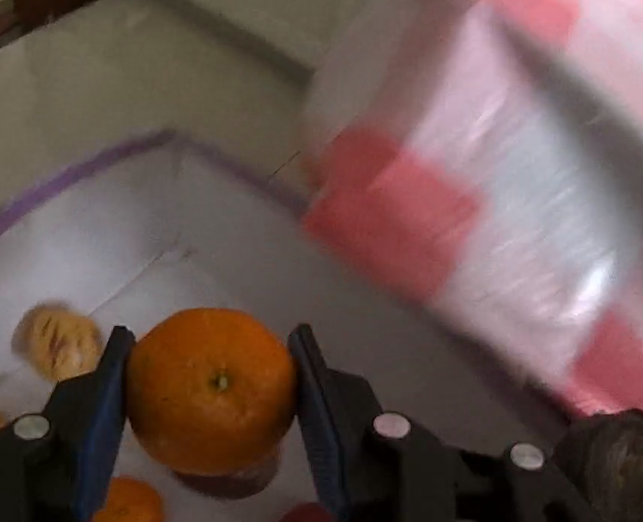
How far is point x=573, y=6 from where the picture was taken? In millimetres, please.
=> Approx. 151 mm.
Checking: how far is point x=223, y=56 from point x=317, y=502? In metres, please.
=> Approx. 1.059 m.
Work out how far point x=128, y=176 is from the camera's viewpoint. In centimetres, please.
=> Approx. 20.5 cm.
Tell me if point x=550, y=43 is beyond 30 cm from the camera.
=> No.
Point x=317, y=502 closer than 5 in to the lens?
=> No.
